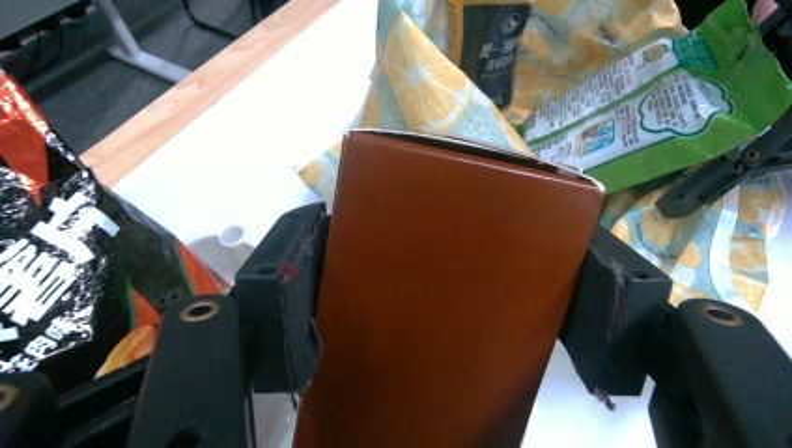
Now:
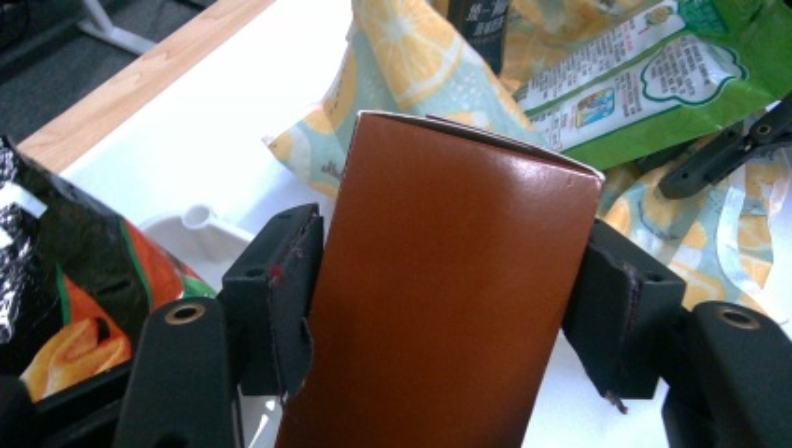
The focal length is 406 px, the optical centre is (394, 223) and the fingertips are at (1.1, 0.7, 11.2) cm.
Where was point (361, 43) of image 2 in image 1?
[383, 84]
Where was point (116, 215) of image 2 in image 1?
[170, 234]
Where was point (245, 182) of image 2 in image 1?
[274, 204]
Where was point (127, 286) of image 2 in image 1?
[179, 297]
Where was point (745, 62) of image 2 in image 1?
[732, 97]
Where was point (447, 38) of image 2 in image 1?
[459, 83]
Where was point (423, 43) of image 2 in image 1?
[438, 88]
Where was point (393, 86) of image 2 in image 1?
[412, 123]
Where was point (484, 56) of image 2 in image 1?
[493, 95]
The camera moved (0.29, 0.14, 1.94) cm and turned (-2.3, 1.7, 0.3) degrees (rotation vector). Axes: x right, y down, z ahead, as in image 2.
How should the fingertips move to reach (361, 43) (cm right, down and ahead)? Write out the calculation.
Match in image 1: (383, 84)
Lens distortion: small
With the camera's turn undone = (383, 84) rotated by (2.3, -1.7, -0.3) degrees = (370, 65)
Disparity in y = 65 - 43 = 22 px
Pixels from centre = 65 - 223 = -158 px
Depth = (focal length * move down - pixels from centre * move ahead) / disparity = (406 * 0.14 - (-158) * 1.94) / 22 = (56.84 - (-306.52)) / 22 = 363.36 / 22 = 16.5 cm
Right of the camera = (x - centre x) * depth / focal length = (361 - 394) * 16.5 / 406 = -1.3 cm
Down from the camera = (y - centre y) * depth / focal length = (43 - 223) * 16.5 / 406 = -7.3 cm
Offset = (right, down, depth) - fingertips = (-1.3, -7.3, 16.5) - (1.1, 0.7, 11.2) = (-2.4, -8.0, 5.3) cm
If I closed now, would that point be between the fingertips? no
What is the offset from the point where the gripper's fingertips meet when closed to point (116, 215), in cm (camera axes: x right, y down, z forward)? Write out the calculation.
Match in image 1: (170, 234)
Lens distortion: small
With the camera's turn undone = (170, 234) rotated by (2.3, -1.7, -0.3) degrees = (154, 219)
Disparity in x = 154 - 116 = 38 px
Pixels from centre = 154 - 394 = -240 px
Depth = (focal length * move right - pixels from centre * move ahead) / disparity = (406 * 0.29 - (-240) * 1.94) / 38 = (117.74 - (-465.6)) / 38 = 583.34 / 38 = 15.4 cm
Right of the camera = (x - centre x) * depth / focal length = (116 - 394) * 15.4 / 406 = -10.5 cm
Down from the camera = (y - centre y) * depth / focal length = (215 - 223) * 15.4 / 406 = -0.3 cm
Offset = (right, down, depth) - fingertips = (-10.5, -0.3, 15.4) - (1.1, 0.7, 11.2) = (-11.6, -1.0, 4.2) cm
If I closed now, would that point be between the fingertips? no
